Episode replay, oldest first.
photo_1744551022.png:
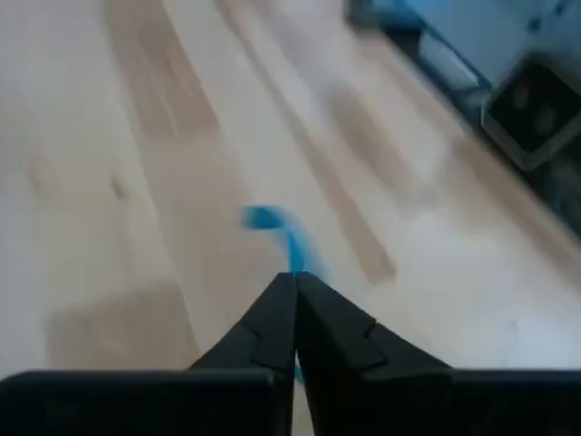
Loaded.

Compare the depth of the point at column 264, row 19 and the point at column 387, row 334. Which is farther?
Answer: point at column 264, row 19
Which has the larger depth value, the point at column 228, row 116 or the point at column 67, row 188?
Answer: point at column 228, row 116
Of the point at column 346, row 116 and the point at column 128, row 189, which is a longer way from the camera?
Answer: point at column 346, row 116
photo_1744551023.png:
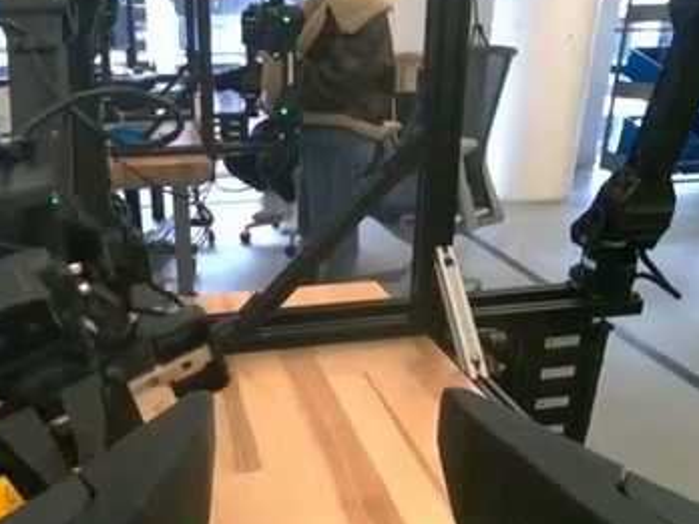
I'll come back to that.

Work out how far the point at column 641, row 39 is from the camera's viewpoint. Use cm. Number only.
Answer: 467.0
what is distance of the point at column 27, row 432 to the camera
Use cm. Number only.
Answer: 29.3
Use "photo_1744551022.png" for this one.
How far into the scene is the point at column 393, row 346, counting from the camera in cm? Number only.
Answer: 6.6
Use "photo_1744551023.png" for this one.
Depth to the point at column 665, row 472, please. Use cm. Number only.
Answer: 195.5
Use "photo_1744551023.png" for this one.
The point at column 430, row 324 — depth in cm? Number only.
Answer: 76.7
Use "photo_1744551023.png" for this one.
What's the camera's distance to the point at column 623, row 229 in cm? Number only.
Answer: 79.8
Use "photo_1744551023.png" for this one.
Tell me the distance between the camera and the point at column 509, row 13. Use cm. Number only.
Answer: 411.3
